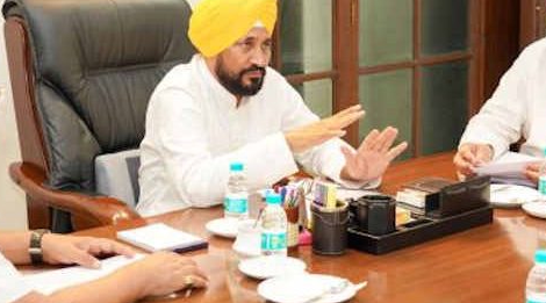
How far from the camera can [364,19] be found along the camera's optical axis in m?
5.02

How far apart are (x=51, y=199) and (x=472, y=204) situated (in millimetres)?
1150

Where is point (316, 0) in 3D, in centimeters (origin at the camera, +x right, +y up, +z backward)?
(18, 62, -483)

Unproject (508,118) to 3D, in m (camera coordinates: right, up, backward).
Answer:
(0.71, 0.10, -3.60)

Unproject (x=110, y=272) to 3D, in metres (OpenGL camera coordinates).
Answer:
(-0.30, -0.22, -2.18)

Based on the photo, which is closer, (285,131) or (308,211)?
(308,211)

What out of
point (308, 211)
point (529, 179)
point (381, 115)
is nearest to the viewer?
point (308, 211)

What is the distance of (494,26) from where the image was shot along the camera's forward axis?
548 centimetres

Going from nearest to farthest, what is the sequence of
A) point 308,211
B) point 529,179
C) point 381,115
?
point 308,211
point 529,179
point 381,115

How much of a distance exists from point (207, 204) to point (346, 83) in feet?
7.25

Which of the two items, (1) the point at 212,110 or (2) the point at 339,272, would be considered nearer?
(2) the point at 339,272

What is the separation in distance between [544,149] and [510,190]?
0.65 meters

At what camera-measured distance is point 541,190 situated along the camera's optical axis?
9.19ft

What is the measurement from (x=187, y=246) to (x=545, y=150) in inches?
48.5

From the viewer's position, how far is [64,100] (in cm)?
329

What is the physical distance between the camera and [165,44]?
348 centimetres

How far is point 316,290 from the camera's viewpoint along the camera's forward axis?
210 cm

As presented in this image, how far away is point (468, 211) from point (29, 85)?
1324mm

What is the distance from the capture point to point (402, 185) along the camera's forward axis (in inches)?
117

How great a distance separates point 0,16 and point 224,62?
967 mm

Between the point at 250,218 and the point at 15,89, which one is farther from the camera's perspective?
the point at 15,89

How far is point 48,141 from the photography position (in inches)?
127

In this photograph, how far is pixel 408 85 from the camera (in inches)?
208
